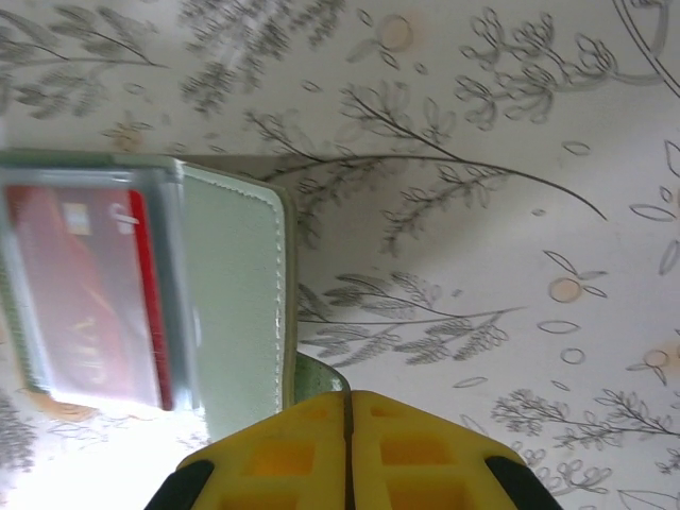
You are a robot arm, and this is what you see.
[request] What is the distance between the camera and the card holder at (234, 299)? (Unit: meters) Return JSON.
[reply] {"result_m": 0.143}
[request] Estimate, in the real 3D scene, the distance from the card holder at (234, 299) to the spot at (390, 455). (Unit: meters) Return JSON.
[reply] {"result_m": 0.088}
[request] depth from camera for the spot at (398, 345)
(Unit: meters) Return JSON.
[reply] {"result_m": 0.143}
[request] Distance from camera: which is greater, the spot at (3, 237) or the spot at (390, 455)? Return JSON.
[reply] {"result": "spot at (3, 237)"}
